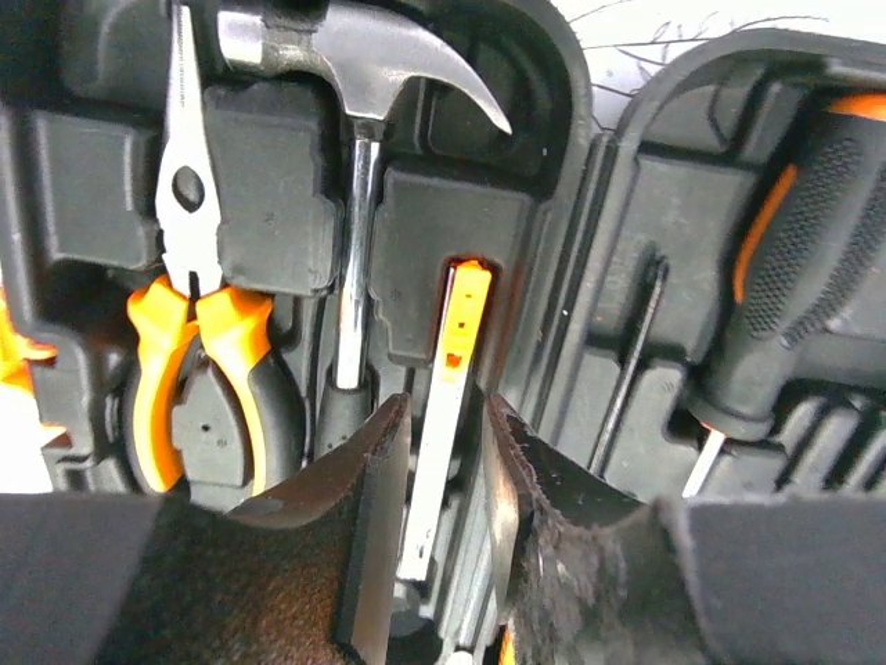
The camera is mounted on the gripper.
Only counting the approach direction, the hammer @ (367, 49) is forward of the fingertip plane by 2.1 inches.
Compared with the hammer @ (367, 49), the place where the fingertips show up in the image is lower.
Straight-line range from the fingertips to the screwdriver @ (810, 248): 4.0 inches.
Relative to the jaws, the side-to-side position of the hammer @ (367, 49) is 0.7 inches to the left.
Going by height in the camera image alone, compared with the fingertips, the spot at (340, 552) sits lower.
